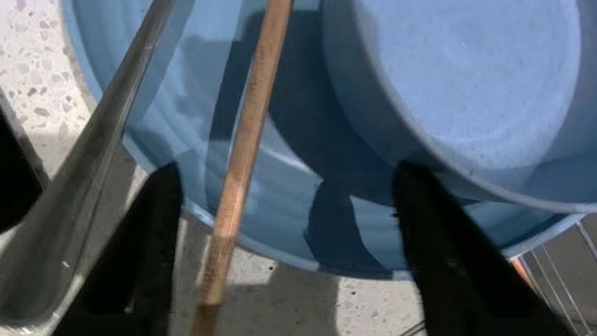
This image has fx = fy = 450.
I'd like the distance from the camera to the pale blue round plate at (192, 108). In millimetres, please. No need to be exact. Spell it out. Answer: One hundred forty-six millimetres
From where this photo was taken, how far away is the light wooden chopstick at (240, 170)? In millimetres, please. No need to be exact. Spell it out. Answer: One hundred nineteen millimetres
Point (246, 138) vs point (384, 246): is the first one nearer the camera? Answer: Yes
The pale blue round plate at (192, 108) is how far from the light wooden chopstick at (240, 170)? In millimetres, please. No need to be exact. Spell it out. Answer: Thirty-nine millimetres
